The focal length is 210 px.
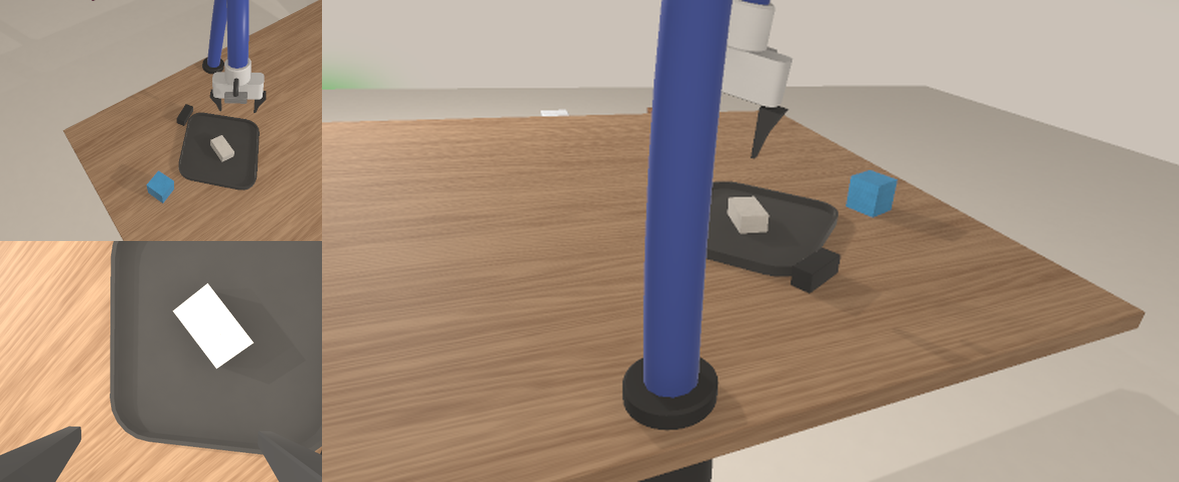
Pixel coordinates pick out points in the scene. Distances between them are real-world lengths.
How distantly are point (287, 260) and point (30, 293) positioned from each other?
0.320 meters

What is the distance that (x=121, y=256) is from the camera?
25.2 cm

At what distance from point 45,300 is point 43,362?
85 millimetres

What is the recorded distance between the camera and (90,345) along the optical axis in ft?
0.905

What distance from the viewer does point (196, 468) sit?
0.267 meters

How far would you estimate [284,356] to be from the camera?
22.9cm

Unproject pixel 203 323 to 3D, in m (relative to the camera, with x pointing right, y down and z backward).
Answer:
(0.044, -0.040, -0.214)

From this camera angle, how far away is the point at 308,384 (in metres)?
0.228

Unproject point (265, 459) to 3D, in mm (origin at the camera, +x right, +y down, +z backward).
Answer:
(122, 115, -249)

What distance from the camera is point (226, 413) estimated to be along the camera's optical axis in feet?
0.816

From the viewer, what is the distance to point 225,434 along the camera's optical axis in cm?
25.2

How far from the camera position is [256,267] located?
0.224 metres

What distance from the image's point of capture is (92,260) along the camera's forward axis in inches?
10.33

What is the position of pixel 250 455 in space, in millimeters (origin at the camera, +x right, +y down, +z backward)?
(107, 111, -252)

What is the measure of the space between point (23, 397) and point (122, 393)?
14.9cm
